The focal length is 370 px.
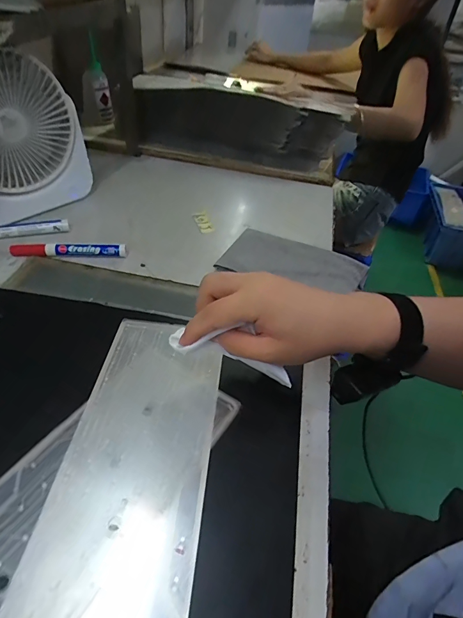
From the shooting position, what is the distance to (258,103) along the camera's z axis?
27.57 inches

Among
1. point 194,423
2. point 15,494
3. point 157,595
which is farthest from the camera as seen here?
point 194,423

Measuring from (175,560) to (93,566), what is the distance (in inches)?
2.07

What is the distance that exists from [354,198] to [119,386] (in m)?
1.050

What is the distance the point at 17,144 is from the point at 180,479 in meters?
0.462

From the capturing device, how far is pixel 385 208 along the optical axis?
119.3cm

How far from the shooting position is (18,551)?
0.797ft

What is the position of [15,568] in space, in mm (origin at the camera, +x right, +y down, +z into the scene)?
(-137, 165, 236)

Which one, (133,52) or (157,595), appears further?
(133,52)

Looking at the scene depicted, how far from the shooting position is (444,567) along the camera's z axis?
0.397 metres

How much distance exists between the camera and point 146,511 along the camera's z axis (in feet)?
0.871

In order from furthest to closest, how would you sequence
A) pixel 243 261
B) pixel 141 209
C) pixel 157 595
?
pixel 141 209 > pixel 243 261 > pixel 157 595

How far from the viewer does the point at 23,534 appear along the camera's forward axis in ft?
0.821

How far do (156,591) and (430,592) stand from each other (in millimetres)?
315

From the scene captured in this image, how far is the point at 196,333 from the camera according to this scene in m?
0.307

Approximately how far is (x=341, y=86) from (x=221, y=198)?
3.264 feet

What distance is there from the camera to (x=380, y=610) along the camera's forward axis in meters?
0.394

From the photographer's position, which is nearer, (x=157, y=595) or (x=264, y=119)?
(x=157, y=595)

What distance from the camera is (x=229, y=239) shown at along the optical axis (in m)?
0.546

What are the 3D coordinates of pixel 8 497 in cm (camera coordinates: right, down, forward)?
(-15.9, 13.5, 26.6)

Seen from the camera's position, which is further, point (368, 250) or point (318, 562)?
point (368, 250)

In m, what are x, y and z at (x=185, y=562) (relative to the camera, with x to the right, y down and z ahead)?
(-0.030, 0.168, 0.246)

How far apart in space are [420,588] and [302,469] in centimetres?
23.3
